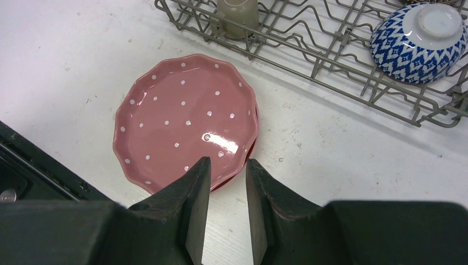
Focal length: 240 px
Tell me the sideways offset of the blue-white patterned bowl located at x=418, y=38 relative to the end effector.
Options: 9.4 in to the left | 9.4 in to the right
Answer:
9.4 in to the right
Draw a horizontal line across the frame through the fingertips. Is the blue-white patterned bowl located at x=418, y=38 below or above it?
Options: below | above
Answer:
above
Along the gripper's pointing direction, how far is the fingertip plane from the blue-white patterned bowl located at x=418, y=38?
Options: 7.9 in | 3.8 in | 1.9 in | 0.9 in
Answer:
7.9 in
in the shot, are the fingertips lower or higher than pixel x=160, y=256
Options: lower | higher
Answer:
higher
